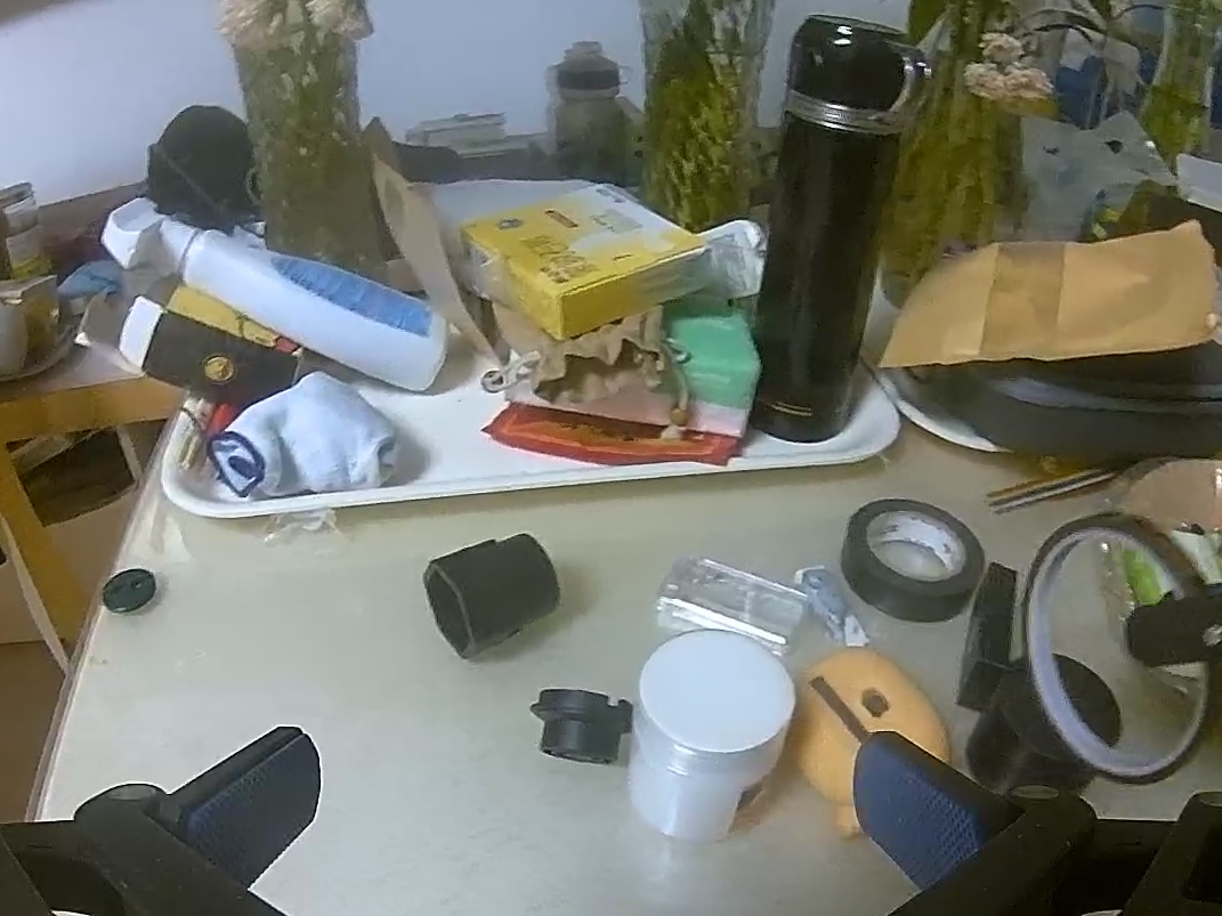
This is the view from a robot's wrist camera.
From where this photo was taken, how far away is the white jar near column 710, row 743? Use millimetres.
257 millimetres.

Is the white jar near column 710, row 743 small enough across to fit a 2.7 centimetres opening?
No.

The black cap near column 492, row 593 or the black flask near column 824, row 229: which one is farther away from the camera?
The black flask.

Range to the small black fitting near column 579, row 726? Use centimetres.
30.0 centimetres.

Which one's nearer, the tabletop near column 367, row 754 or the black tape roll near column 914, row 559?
The tabletop.

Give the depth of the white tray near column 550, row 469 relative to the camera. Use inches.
17.8 inches.

